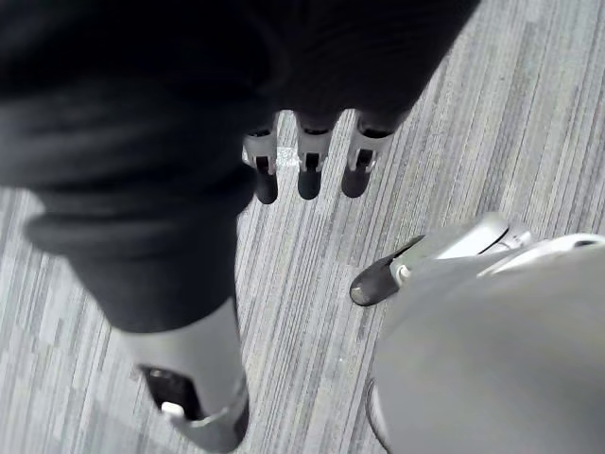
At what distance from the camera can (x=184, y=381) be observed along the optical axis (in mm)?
75

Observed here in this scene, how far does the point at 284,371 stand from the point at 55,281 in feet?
2.359

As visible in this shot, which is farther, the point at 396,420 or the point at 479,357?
the point at 396,420

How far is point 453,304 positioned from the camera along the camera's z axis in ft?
0.488

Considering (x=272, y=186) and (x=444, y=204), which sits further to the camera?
(x=444, y=204)

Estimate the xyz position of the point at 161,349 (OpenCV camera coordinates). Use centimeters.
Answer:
(-3.2, 2.7, 6.9)

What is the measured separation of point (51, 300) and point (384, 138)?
1039 millimetres

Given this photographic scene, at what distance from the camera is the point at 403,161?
0.537 m

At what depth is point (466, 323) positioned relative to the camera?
0.444 feet

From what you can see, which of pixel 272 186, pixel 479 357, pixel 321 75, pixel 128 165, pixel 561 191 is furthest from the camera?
pixel 561 191

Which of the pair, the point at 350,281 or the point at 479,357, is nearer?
the point at 479,357

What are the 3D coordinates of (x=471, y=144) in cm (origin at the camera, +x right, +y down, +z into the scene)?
(30.7, -16.2, 50.0)

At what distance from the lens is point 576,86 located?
45.3 centimetres

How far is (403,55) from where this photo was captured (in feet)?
0.224

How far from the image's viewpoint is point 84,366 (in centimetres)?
76.5

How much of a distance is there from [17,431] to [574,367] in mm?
1335

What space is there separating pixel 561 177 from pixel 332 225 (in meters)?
0.378

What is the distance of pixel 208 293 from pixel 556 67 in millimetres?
671

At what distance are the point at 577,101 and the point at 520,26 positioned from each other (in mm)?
164

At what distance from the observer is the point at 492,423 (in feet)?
0.343

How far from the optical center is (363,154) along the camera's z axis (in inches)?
5.59

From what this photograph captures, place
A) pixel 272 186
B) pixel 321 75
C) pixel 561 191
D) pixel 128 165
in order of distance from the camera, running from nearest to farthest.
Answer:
pixel 128 165, pixel 321 75, pixel 272 186, pixel 561 191

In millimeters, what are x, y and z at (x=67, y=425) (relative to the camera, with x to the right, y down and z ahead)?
(-633, 523, 779)
